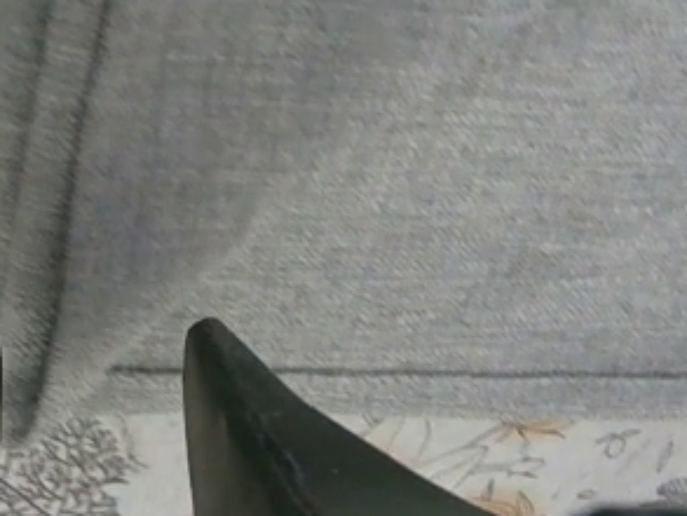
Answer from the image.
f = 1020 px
Identify whichever of the point at x=336, y=467 and the point at x=123, y=430 lies farther from the camera. Answer in a sentence.
Answer: The point at x=123, y=430 is farther.
the depth at the point at x=613, y=329 in centimetres? Tell me briefly.
Answer: 22.3 cm, roughly.
How far apart are the point at x=613, y=329 and the point at x=254, y=268 in real space, point to point in centimetres? Answer in a sentence.
Answer: That's roughly 8.0 cm.
Tell me the distance from the camera to the point at x=254, y=268. Report lengths in centimetres. Tell me briefly.
Answer: Close to 18.3 cm.
how far apart the point at x=148, y=277 and the point at x=336, y=467
Report lengths in centimetres. Tell me briefly.
Answer: Straight line: 9.1 cm.
